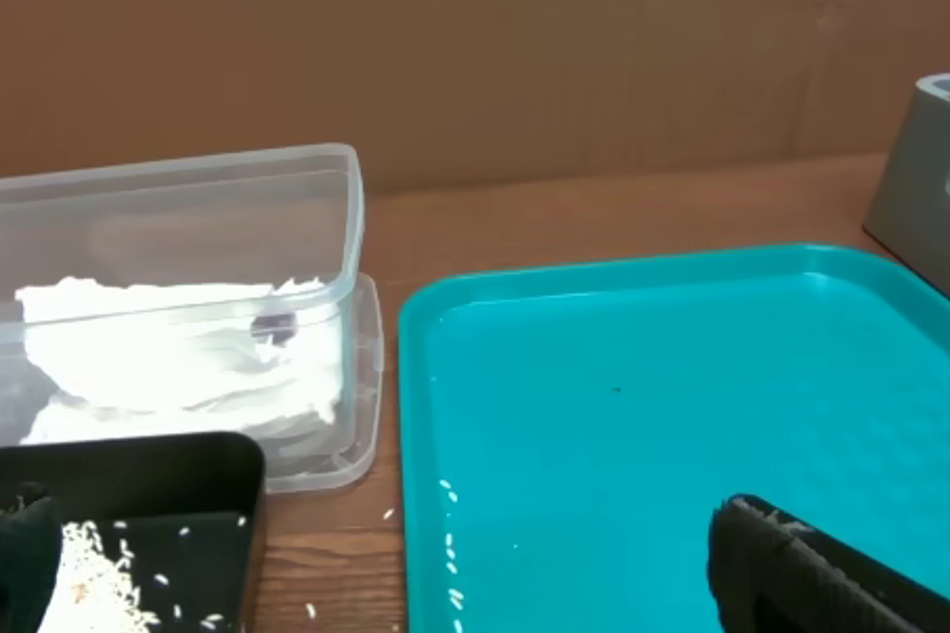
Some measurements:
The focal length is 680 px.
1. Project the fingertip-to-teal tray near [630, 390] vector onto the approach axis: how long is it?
226 mm.
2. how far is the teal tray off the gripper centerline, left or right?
127 mm to the right.
